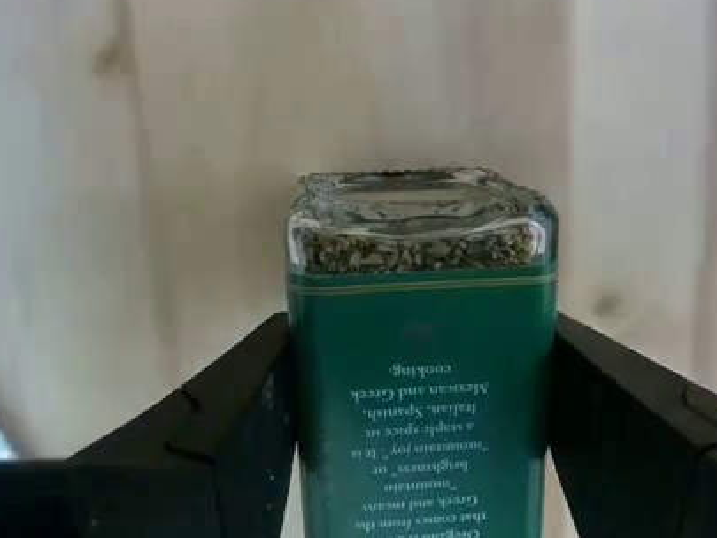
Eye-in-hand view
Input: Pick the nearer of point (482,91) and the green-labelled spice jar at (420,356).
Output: green-labelled spice jar at (420,356)
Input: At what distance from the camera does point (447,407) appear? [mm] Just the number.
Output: 88
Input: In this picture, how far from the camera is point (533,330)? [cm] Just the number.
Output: 8.6
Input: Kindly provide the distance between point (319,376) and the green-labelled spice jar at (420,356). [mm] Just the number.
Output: 15
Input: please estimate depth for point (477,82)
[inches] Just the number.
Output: 4.7
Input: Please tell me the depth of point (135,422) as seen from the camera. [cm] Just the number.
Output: 6.7
